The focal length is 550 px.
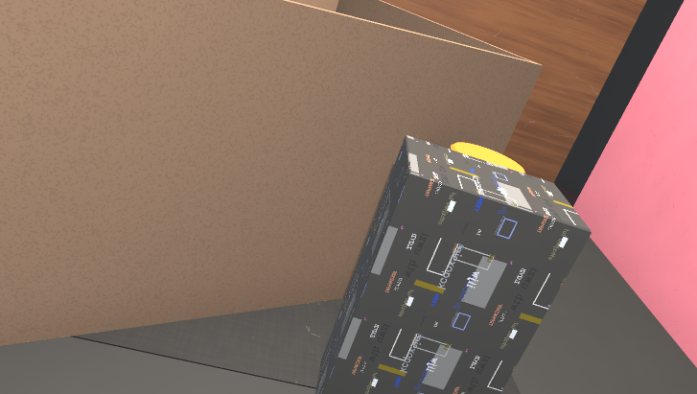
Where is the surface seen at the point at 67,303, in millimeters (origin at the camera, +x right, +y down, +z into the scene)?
(-165, 63, 318)

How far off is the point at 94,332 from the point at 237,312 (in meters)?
0.099

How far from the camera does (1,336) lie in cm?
30.5

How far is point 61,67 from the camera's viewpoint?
25.6 cm

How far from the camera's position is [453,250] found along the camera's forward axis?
272 millimetres

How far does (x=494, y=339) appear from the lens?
29.0 cm

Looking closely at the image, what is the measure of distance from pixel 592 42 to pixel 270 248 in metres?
0.750

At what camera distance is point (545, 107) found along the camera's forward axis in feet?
3.143

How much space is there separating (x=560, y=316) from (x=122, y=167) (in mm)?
448

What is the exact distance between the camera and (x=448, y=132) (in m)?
0.433

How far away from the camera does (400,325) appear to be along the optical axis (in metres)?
0.291

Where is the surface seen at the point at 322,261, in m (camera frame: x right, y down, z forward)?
(-0.020, 0.050, 0.425)

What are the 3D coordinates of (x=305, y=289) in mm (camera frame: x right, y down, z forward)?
(-34, 73, 431)

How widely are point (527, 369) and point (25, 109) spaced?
1.327 ft

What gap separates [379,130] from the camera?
1.282ft

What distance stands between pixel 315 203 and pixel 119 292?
0.465 ft

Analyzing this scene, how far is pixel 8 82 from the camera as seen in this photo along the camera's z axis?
246 mm

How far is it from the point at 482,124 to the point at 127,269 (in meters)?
0.290
